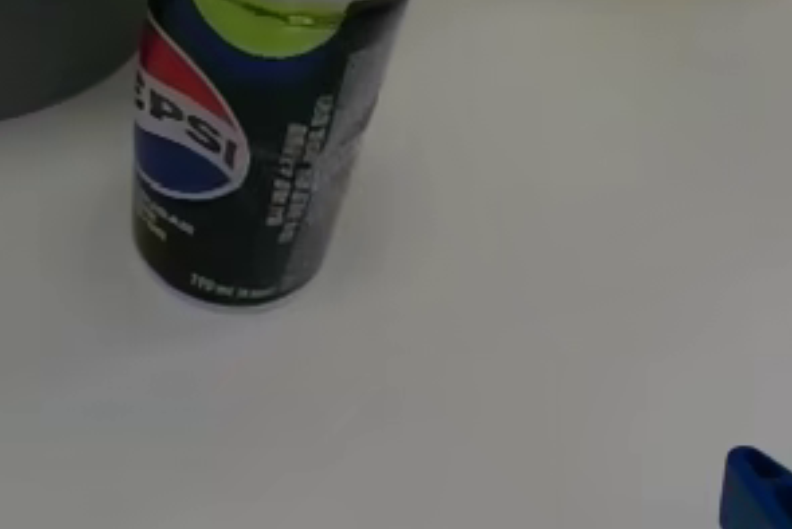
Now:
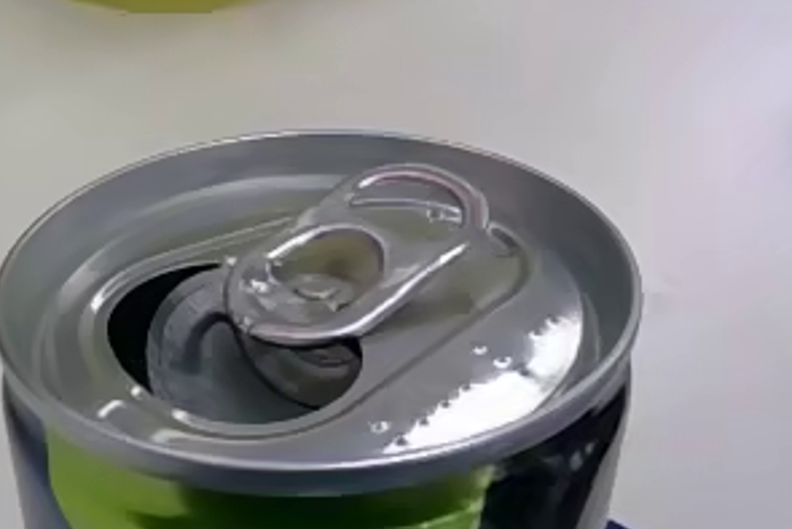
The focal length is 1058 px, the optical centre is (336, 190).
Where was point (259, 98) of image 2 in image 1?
[725, 41]
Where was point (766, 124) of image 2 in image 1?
out of view
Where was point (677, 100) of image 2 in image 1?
out of view
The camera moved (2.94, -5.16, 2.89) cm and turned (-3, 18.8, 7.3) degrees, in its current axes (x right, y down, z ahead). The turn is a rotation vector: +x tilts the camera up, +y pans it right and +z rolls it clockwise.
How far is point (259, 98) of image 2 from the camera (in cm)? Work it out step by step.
Same point in image 1: (725, 41)
Lens distortion: small
Corrected for the turn = (725, 41) rotated by (3, -18.8, -7.3) degrees = (340, -30)
Disparity in y = -30 - 98 = -128 px
Pixels from centre = -30 - 190 = -220 px
Depth = (focal length × move down - pixels from centre × move ahead) / disparity = (1058 × (-5.16) - (-220) × 2.89) / (-128) = (-5459.28 - (-635.8)) / (-128) = -4823.48 / (-128) = 37.7 cm
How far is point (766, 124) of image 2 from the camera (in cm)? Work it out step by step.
Same point in image 1: out of view, so can't triangulate
Estimated depth ≈ 47.9 cm
